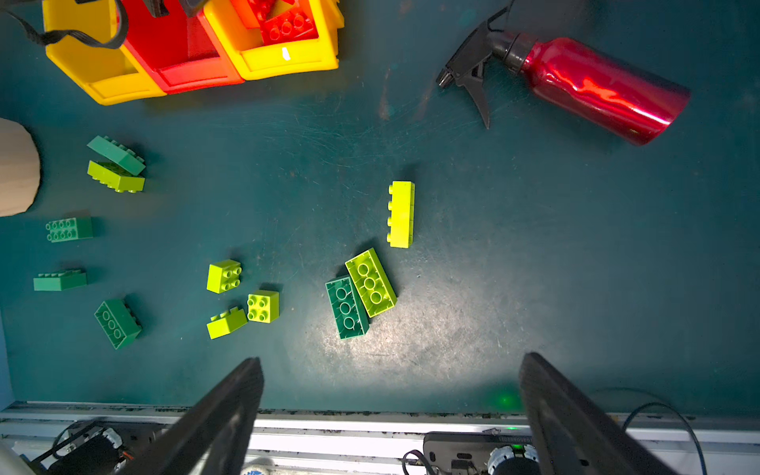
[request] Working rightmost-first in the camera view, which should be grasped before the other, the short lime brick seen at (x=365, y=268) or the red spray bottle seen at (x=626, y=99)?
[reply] the red spray bottle
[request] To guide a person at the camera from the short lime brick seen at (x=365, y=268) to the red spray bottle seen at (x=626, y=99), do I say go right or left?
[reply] right
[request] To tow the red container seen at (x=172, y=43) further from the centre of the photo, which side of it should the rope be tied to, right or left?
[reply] left
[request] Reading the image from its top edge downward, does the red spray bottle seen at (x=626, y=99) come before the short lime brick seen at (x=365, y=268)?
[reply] yes
